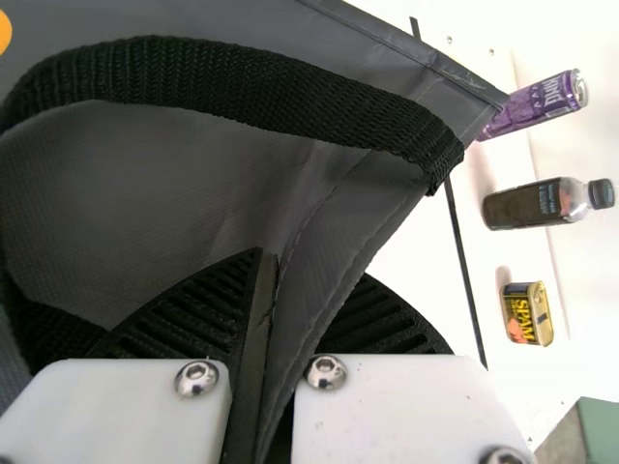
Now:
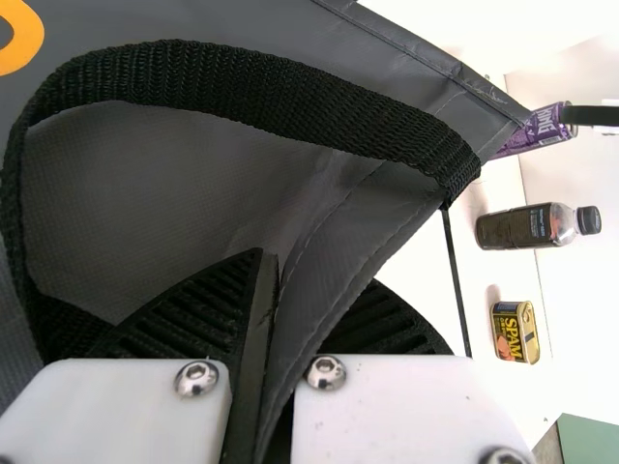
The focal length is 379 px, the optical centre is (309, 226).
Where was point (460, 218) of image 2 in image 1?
[467, 199]
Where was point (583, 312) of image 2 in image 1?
[600, 291]
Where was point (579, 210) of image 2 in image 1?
[591, 184]
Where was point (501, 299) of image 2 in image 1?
[511, 280]
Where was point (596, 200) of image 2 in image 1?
[609, 172]
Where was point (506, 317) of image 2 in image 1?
[516, 299]
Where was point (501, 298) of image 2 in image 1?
[512, 279]
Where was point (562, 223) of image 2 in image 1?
[573, 199]
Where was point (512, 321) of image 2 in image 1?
[523, 302]
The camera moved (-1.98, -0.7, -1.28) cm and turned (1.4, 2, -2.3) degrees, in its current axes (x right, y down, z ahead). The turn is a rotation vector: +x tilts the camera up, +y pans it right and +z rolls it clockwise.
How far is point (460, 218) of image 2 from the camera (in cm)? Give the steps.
Match in image 1: (467, 199)
Lens distortion: small
Without the rotation = (467, 199) rotated by (-1.4, -2, 2.3) degrees = (452, 215)
Shift in x = 452 - 460 = -8 px, too small to triangulate
Estimated depth ≈ 59.5 cm
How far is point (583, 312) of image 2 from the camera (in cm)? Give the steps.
Match in image 1: (600, 291)
Lens distortion: small
Without the rotation = (600, 291) rotated by (-1.4, -2, 2.3) degrees = (578, 310)
Shift in x = 578 - 583 = -5 px, too small to triangulate
Estimated depth ≈ 69.3 cm
